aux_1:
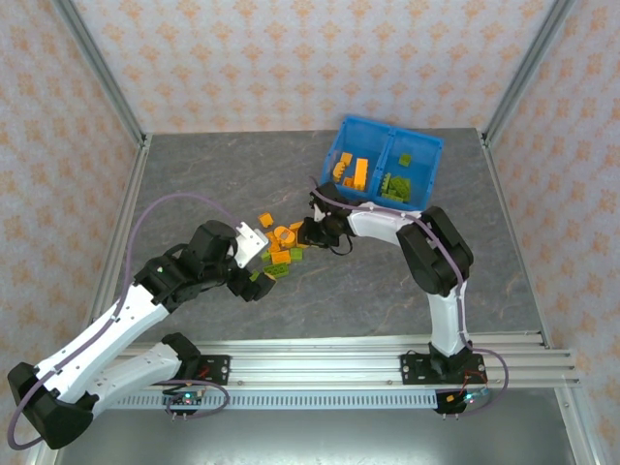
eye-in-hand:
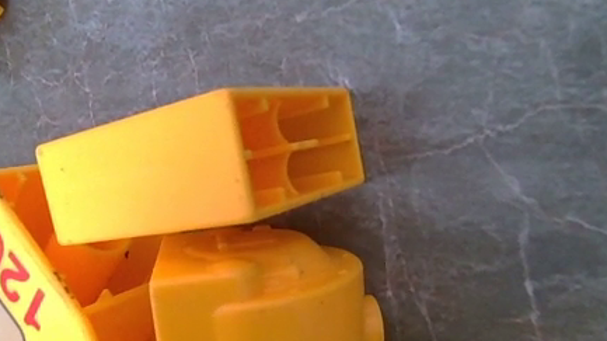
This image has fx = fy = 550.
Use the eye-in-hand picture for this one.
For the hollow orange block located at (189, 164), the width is 15mm.
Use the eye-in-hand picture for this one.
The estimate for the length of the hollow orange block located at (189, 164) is 47mm.
